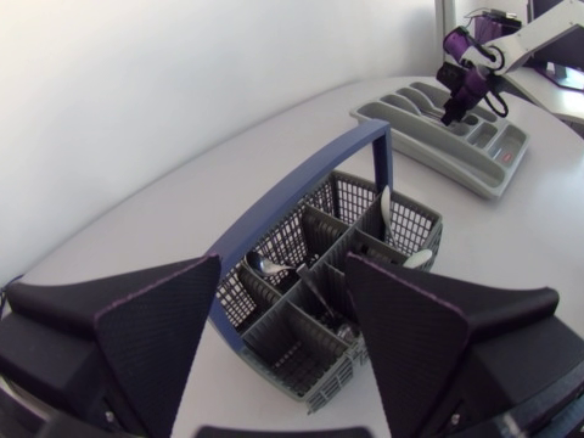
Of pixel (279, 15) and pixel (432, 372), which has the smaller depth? pixel (432, 372)
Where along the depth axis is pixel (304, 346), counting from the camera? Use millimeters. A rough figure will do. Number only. 275
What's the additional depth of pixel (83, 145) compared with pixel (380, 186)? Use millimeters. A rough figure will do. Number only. 184
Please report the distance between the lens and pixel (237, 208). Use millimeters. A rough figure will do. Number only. 494
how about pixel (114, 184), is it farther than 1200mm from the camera no
